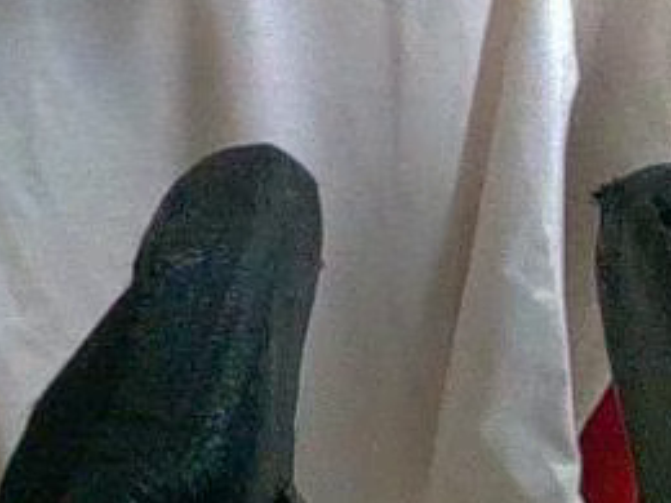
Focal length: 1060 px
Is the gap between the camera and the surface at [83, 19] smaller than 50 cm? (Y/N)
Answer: Y
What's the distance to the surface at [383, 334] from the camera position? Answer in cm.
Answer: Depth: 39.1 cm.
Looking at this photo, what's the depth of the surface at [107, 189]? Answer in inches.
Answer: I'd say 14.1 in.
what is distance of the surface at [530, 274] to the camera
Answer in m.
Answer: I'd estimate 0.338 m.
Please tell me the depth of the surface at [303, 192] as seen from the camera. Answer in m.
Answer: Its depth is about 0.098 m.
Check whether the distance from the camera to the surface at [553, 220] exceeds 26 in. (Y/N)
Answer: N
